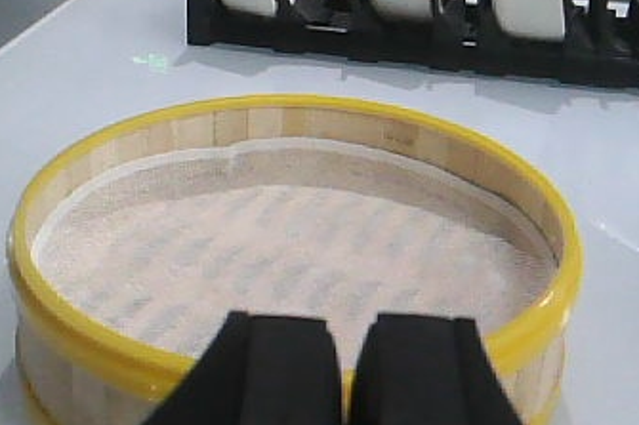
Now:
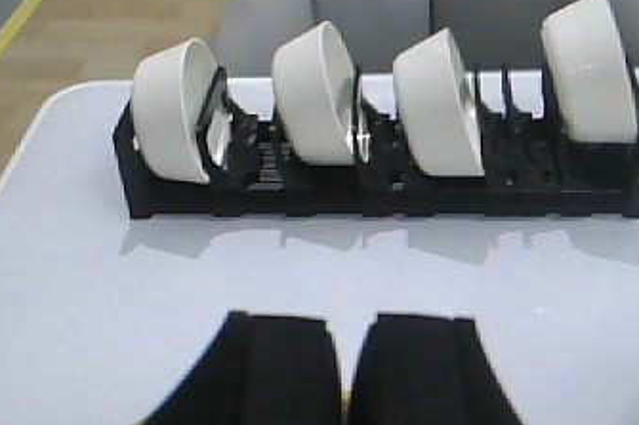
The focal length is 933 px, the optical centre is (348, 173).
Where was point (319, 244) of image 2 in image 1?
[382, 83]
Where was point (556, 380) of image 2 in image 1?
[631, 200]
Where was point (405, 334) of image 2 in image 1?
on the gripper
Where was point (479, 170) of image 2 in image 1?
[561, 30]
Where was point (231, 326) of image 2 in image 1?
on the gripper
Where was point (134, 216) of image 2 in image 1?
[192, 42]
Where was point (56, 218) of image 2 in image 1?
[111, 36]
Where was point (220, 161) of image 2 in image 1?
out of view
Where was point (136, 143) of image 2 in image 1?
out of view
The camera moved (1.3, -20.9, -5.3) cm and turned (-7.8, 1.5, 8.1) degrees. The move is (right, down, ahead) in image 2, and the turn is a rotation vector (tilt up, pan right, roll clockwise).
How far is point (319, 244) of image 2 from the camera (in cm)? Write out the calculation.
In image 1: (382, 83)
Lens distortion: small
With the camera's turn undone = (382, 83) rotated by (7.8, -1.5, -8.1) degrees = (336, -50)
Parallax in y = -50 - 244 = -294 px
Pixels from centre = -50 - 173 = -223 px
Depth = (focal length * move down - pixels from centre * move ahead) / parallax = (933 * (-20.9) - (-223) * (-5.3)) / (-294) = (-19499.7 - 1181.9) / (-294) = -20681.6 / (-294) = 70.3 cm
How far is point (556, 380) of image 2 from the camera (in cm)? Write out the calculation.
In image 1: (631, 200)
Lens distortion: small
With the camera's turn undone = (631, 200) rotated by (7.8, -1.5, -8.1) degrees = (599, 35)
Parallax in y = 35 - 380 = -345 px
Pixels from centre = 35 - 173 = -138 px
Depth = (focal length * move down - pixels from centre * move ahead) / parallax = (933 * (-20.9) - (-138) * (-5.3)) / (-345) = (-19499.7 - 731.4) / (-345) = -20231.1 / (-345) = 58.6 cm
